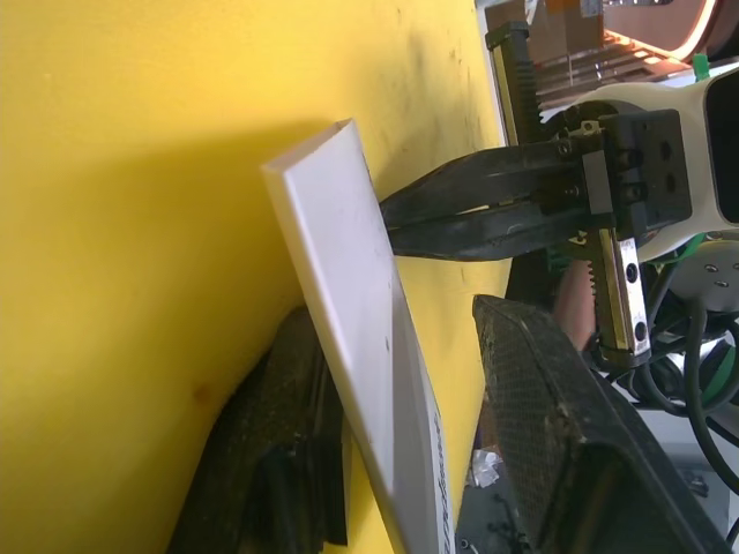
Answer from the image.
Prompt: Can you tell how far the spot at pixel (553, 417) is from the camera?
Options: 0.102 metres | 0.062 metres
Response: 0.062 metres

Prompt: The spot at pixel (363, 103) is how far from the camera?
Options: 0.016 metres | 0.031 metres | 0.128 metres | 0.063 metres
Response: 0.128 metres

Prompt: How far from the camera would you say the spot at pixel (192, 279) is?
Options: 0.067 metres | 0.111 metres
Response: 0.067 metres

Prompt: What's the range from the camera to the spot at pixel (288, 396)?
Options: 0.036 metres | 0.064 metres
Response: 0.064 metres

